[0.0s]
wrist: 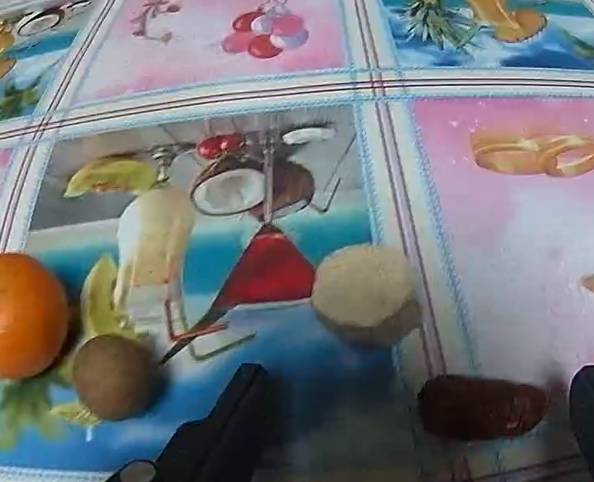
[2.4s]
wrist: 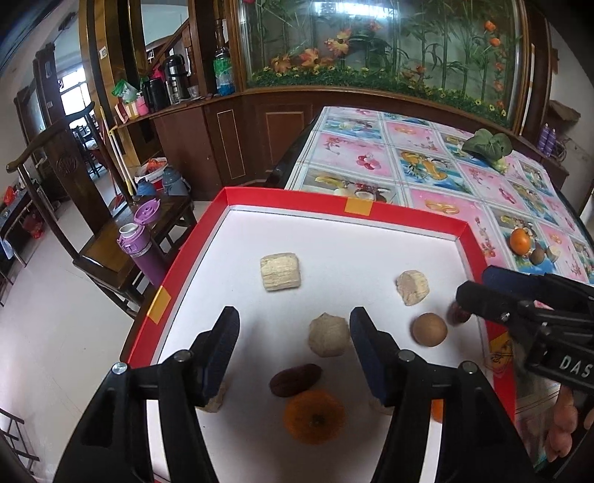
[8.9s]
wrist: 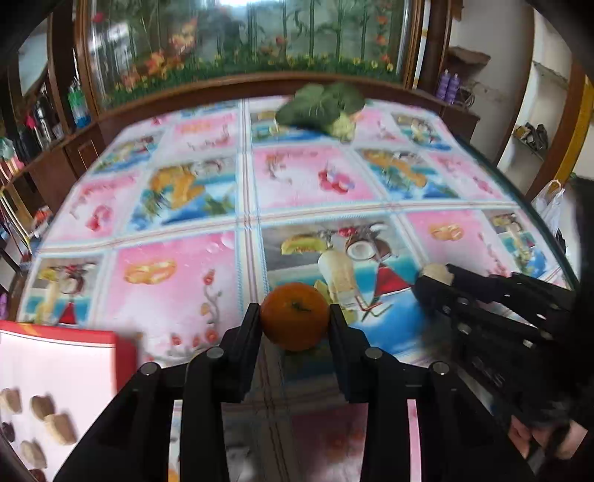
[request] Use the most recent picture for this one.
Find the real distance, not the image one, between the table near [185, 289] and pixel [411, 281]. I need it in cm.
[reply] approx. 17.6 centimeters
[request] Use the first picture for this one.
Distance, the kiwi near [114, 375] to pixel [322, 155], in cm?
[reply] approx. 10.0 centimeters
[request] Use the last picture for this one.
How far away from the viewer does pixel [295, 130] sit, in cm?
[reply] approx. 33.6 centimeters
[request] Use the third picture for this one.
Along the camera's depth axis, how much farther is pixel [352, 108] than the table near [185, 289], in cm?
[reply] approx. 16.5 centimeters
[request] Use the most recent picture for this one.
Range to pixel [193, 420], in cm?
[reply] approx. 4.4 centimeters
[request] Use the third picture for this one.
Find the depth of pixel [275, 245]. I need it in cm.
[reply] approx. 18.5 centimeters
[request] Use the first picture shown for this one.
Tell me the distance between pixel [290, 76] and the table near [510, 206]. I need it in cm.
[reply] approx. 10.3 centimeters
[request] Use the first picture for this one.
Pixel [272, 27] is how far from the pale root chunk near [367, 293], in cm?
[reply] approx. 15.6 centimeters
